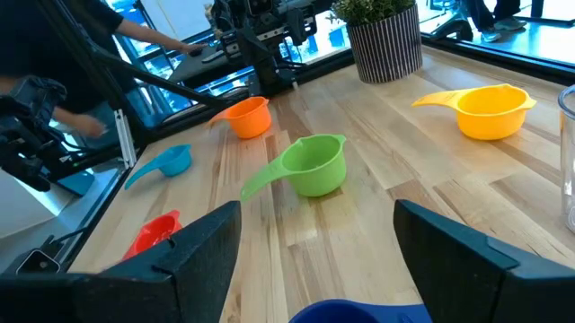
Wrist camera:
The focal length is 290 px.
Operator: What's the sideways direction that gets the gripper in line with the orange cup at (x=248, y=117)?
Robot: left
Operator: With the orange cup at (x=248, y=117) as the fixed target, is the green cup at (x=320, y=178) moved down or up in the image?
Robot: up
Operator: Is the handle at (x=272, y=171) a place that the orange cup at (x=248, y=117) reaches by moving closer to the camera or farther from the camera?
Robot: closer
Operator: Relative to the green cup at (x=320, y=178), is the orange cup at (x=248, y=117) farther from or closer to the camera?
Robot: farther
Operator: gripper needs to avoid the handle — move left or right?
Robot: right
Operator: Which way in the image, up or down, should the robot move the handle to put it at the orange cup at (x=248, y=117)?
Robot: up
